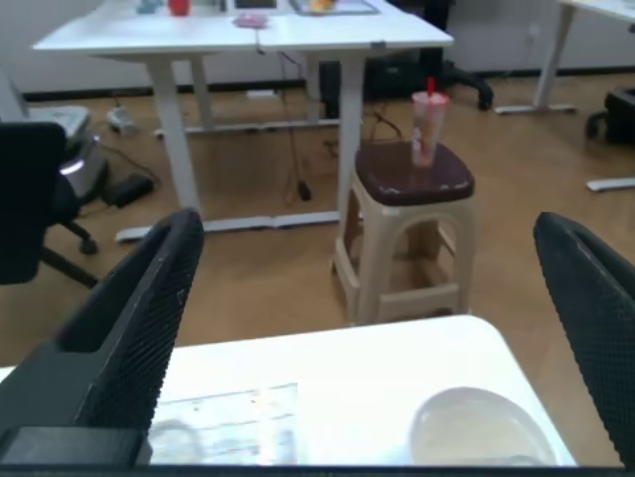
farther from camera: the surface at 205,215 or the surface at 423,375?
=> The surface at 205,215.
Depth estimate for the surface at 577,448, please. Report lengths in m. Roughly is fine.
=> Roughly 1.0m from the viewpoint.
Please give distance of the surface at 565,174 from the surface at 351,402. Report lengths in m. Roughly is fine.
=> The distance is about 2.1m.
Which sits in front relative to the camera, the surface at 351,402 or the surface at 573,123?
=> The surface at 351,402 is the nearer one.
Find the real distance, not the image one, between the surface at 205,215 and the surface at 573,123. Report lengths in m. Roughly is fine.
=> Roughly 2.2m.
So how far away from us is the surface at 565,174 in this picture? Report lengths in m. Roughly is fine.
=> It's 2.0m away.
